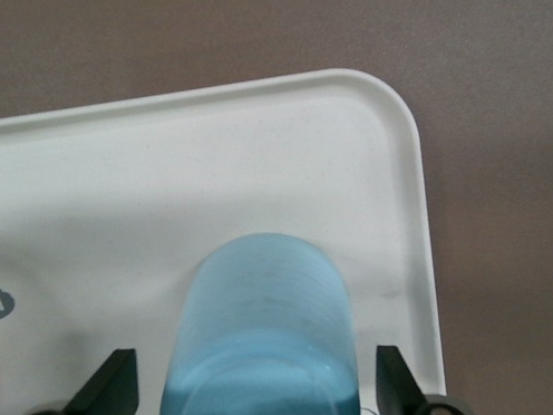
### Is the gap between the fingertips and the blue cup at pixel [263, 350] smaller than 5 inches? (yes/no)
yes

